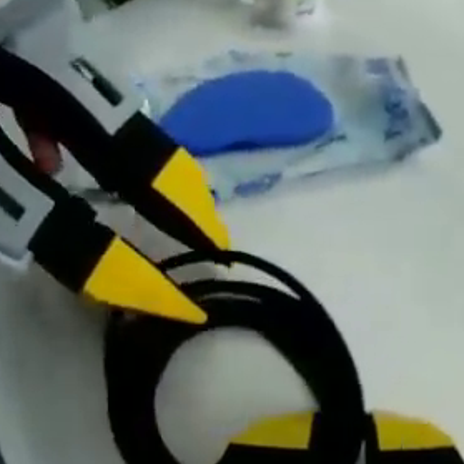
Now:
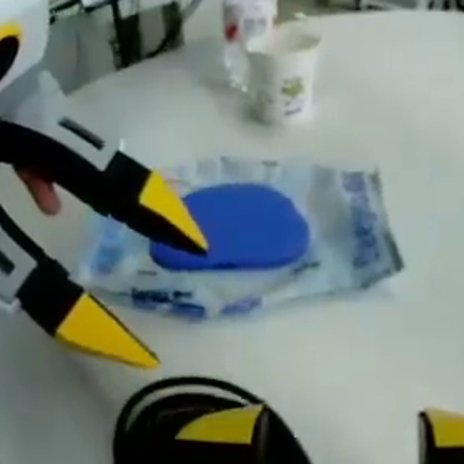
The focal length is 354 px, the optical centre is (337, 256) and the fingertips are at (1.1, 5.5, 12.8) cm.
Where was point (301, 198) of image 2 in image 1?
[321, 80]
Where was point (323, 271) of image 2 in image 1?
[350, 145]
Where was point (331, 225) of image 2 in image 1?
[356, 103]
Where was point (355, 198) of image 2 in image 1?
[380, 78]
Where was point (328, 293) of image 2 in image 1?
[357, 165]
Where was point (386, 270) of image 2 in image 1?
[422, 139]
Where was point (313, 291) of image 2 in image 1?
[341, 164]
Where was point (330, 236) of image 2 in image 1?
[355, 114]
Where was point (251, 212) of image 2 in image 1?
[267, 94]
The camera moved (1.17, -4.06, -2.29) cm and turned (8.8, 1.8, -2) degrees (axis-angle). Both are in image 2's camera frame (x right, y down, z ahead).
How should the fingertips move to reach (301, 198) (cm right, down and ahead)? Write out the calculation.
Match in image 1: (321, 80)
Lens distortion: too large to triangulate
Estimated depth: about 25.1 cm
Right of the camera = (x - centre x) * depth / focal length = (301 - 337) * 25.1 / 354 = -2.6 cm
Down from the camera = (y - centre y) * depth / focal length = (198 - 256) * 25.1 / 354 = -4.1 cm
From the fingertips = (right, down, depth) - fingertips = (-2.6, -4.1, 25.1) - (1.1, 5.5, 12.8) = (-3.7, -9.6, 12.3) cm
Is that point where the fingertips would close? no
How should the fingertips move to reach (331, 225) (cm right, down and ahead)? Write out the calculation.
Match in image 1: (356, 103)
Lens distortion: too large to triangulate
Estimated depth: about 23.4 cm
Right of the camera = (x - centre x) * depth / focal length = (331 - 337) * 23.4 / 354 = -0.4 cm
Down from the camera = (y - centre y) * depth / focal length = (225 - 256) * 23.4 / 354 = -2.0 cm
From the fingertips = (right, down, depth) - fingertips = (-0.4, -2.0, 23.4) - (1.1, 5.5, 12.8) = (-1.5, -7.5, 10.6) cm
Is that point where the fingertips would close? no
